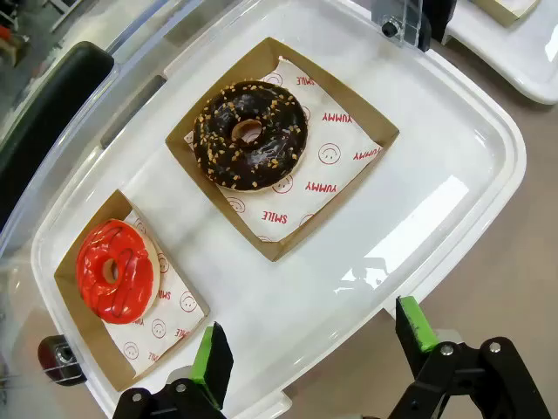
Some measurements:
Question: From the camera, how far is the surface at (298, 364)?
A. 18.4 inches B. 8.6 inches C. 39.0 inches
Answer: B. 8.6 inches

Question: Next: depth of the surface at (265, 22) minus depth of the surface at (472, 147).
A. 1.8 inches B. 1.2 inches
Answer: A. 1.8 inches

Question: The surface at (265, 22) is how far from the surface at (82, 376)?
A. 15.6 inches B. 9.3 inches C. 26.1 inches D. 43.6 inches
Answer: A. 15.6 inches

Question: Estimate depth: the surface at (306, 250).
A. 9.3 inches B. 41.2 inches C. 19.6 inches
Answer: A. 9.3 inches

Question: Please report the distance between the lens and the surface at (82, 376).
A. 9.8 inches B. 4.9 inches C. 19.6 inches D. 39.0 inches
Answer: A. 9.8 inches

